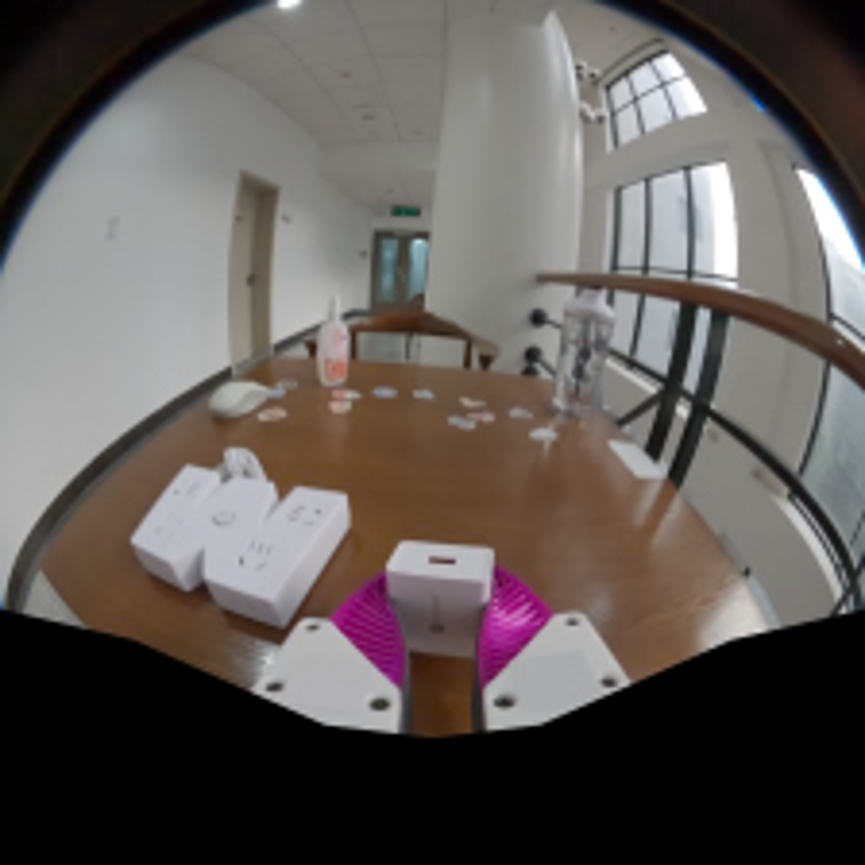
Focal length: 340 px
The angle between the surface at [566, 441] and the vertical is 90 deg.
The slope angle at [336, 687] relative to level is 24 deg.
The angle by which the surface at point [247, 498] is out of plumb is 90 deg.
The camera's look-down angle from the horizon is 26 deg.
